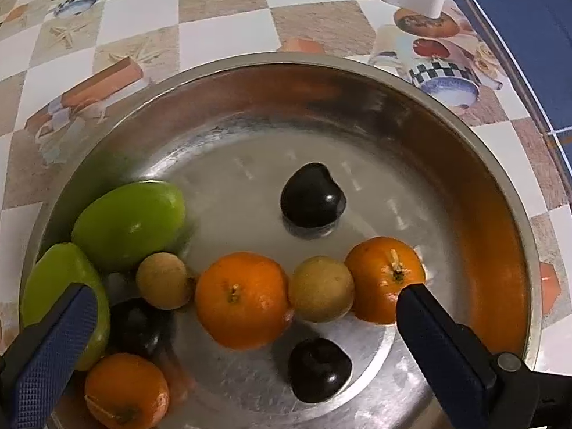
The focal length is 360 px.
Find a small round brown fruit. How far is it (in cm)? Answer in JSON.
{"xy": [163, 282], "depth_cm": 14.4}
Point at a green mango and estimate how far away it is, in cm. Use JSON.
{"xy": [137, 219], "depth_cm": 15.1}
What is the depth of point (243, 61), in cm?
17.3
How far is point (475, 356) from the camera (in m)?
0.063
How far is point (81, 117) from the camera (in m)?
0.216
